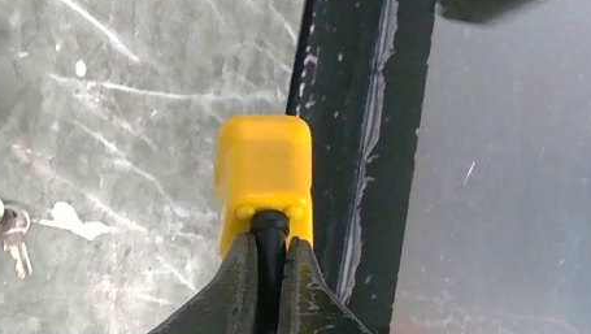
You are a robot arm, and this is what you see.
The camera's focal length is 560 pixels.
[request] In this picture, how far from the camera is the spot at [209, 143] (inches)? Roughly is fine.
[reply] 14 in.
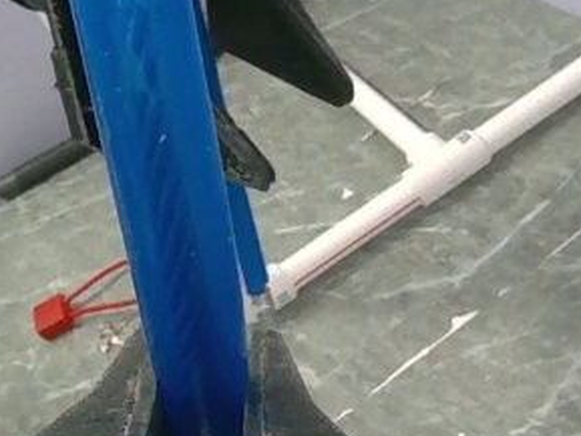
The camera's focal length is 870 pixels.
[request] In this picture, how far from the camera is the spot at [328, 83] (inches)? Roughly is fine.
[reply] 15 in.
